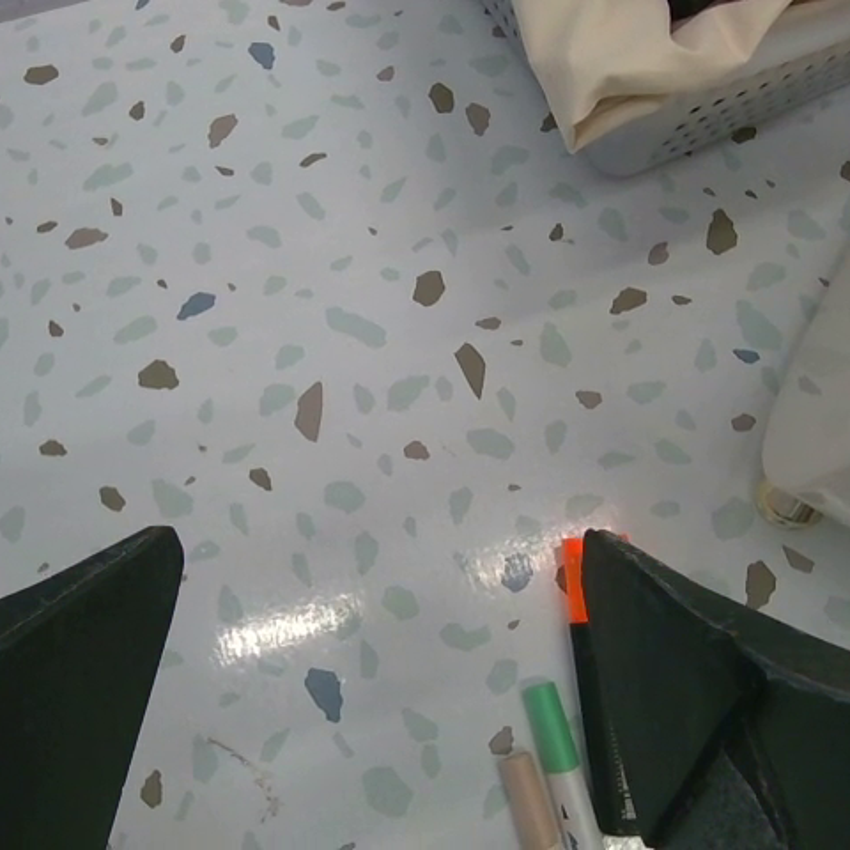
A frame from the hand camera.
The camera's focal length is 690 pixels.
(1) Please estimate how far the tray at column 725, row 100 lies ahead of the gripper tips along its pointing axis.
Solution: About 20.3 centimetres.
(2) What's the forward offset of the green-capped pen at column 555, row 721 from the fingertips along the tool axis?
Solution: About 0.8 centimetres.
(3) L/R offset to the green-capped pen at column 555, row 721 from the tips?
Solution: Right by 5.9 centimetres.
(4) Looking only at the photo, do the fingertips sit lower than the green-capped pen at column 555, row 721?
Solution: No.
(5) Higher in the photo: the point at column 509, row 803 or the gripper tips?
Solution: The gripper tips.
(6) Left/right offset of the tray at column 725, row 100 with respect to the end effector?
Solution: Right by 13.5 centimetres.
